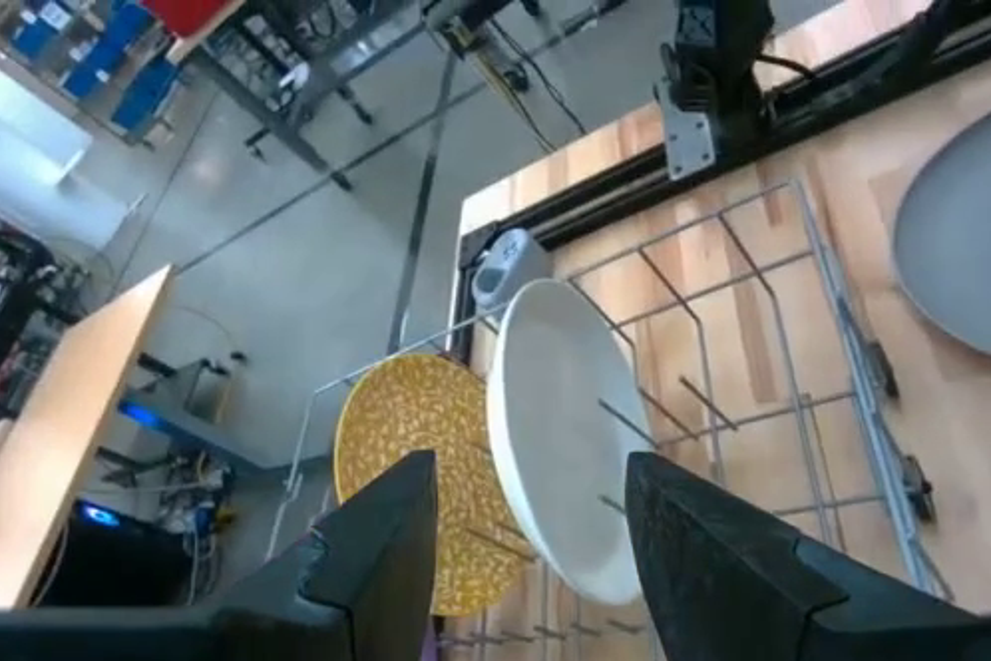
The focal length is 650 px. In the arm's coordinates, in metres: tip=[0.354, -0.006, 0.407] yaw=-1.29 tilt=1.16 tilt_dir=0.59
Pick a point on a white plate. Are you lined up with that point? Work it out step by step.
White plate: pixel (560, 458)
Where the gripper would land, going straight down: below the image
Offset right in the image ≈ -0.121 m
Offset up in the image ≈ 0.180 m
Image right, in the arm's axes = (cos(yaw), sin(yaw)) = (cos(-1.29), sin(-1.29)) = (0.277, -0.961)
Image up, in the arm's axes = (-sin(yaw), cos(yaw)) = (0.961, 0.277)
Move = offset right * image right + offset up * image up = -0.121 * (0.277, -0.961) + 0.180 * (0.961, 0.277) = (0.139, 0.166) m
New position = tip + move = (0.354, -0.006) + (0.139, 0.166) = (0.493, 0.160) m
Distance to move = sqrt(0.139^2 + 0.166^2) = 0.217 m
Lined up (within 0.02 m)? 0.217 >= 0.02, so no
